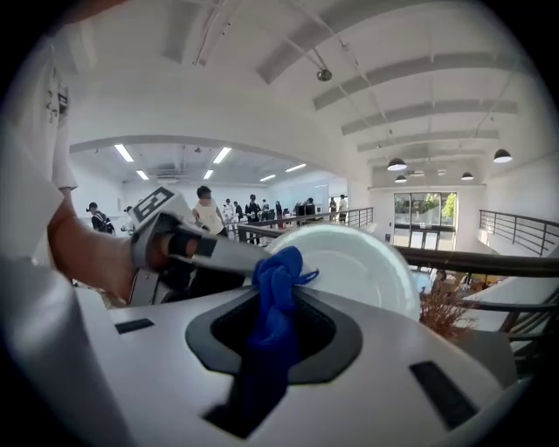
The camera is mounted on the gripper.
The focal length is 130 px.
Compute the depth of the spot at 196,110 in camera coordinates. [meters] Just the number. 1.24
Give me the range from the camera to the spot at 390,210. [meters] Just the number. 5.22
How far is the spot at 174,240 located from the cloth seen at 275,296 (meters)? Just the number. 0.11
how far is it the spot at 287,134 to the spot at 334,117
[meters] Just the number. 1.84
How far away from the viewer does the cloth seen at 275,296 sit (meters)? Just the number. 0.09
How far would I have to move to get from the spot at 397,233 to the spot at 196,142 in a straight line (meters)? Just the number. 7.80
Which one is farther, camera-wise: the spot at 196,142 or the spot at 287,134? spot at 287,134
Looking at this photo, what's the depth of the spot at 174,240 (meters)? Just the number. 0.11
